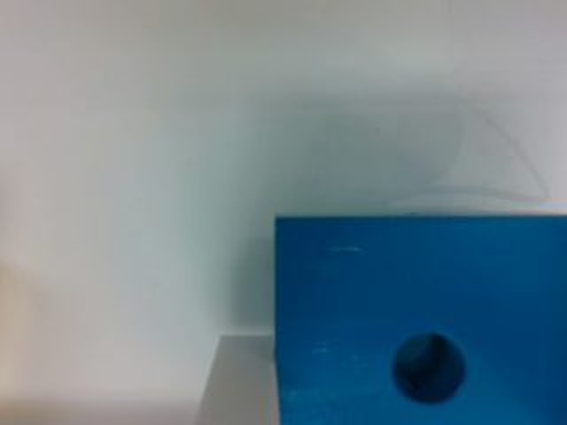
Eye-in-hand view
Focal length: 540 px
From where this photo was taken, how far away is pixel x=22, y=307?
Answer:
6.3 inches
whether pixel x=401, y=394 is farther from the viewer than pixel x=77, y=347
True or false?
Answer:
false
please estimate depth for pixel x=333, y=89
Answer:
6.3 inches
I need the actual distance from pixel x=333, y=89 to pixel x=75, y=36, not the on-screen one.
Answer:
3.0 inches
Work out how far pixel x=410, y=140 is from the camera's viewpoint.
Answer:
6.3 inches
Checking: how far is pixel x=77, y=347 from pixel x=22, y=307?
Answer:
0.8 inches
